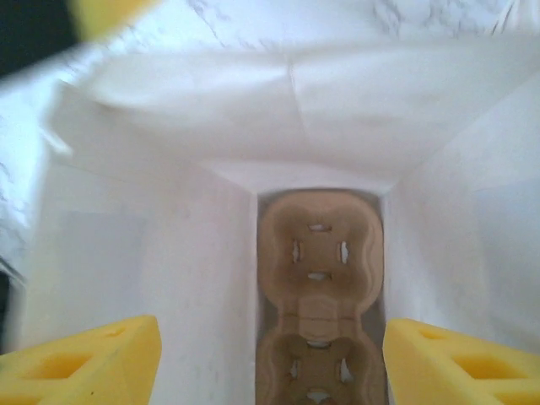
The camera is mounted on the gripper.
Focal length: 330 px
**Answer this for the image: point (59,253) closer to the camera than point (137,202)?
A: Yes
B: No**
A: Yes

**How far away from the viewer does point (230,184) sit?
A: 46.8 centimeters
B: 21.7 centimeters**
B: 21.7 centimeters

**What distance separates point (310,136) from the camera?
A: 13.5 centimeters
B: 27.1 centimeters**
A: 13.5 centimeters

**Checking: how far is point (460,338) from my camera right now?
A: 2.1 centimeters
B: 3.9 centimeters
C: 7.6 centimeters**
C: 7.6 centimeters

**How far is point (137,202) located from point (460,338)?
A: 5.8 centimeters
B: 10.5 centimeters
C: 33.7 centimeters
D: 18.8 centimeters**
B: 10.5 centimeters

